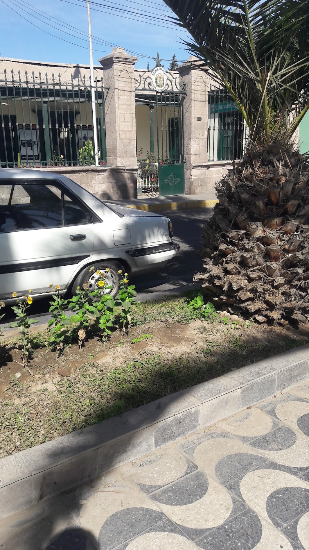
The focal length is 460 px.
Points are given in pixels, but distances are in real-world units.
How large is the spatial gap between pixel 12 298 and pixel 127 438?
263 cm

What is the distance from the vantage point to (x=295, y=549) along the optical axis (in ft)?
7.59

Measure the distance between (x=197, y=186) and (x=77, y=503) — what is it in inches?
648

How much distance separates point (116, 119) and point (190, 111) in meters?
3.26

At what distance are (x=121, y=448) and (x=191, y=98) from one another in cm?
1596

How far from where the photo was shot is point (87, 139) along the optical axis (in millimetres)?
16574

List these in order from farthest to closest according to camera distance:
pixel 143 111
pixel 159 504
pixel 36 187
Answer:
pixel 143 111, pixel 36 187, pixel 159 504

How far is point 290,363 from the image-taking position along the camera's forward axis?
3.85 meters

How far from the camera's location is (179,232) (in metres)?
11.1

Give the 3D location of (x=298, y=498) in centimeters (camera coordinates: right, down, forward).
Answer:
(82, 128, 265)

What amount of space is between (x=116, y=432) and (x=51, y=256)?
2.71 meters

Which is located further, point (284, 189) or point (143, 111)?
point (143, 111)

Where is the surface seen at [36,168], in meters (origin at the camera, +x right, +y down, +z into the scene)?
(-3.76, -3.41, 14.77)

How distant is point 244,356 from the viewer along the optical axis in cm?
401

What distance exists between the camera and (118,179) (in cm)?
1605

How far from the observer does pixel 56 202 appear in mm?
5300

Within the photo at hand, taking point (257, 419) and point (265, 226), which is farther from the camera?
point (265, 226)

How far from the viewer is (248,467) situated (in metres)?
2.92

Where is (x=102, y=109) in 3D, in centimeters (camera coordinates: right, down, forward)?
(-179, -576, 1610)

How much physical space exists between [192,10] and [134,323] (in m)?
3.06

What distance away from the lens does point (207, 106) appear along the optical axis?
17.6m

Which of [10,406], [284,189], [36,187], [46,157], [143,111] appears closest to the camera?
[10,406]
